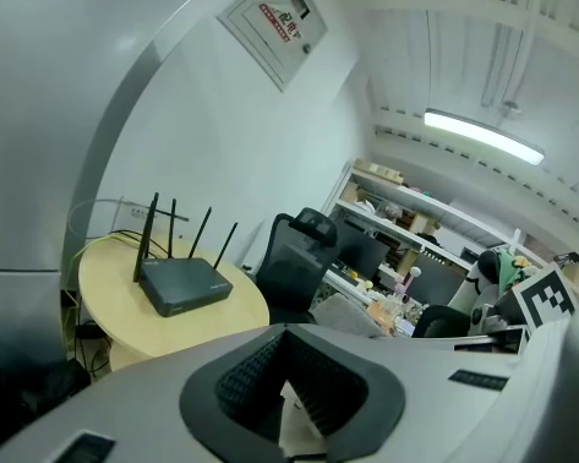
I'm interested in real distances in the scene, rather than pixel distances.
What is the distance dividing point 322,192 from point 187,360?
2.15 m

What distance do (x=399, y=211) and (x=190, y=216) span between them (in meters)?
2.48

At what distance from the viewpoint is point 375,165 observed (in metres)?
2.03

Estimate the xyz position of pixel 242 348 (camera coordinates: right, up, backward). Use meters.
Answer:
(-0.021, -0.053, -0.074)

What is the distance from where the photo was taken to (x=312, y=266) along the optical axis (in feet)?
4.21

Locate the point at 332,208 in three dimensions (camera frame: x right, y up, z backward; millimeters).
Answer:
(540, 286, -2279)

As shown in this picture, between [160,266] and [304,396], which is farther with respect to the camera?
[160,266]

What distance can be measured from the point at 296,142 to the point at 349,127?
1.20m

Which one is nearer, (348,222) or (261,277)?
(261,277)

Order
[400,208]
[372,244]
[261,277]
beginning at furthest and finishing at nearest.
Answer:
1. [400,208]
2. [372,244]
3. [261,277]

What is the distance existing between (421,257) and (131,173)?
6.520 ft

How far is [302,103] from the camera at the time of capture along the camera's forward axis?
3.282 feet

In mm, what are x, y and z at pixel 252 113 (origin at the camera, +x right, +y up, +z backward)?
(-179, 579, -799)

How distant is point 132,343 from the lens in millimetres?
246

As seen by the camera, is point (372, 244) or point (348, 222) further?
point (348, 222)

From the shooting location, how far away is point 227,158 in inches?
32.61

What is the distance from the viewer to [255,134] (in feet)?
2.87

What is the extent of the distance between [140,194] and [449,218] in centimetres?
271.0

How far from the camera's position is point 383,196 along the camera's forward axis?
2.41m

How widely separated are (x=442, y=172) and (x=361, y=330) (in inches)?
121.54

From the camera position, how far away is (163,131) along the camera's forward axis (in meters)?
0.56

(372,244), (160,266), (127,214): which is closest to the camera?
(160,266)

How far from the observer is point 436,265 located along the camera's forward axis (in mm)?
1322
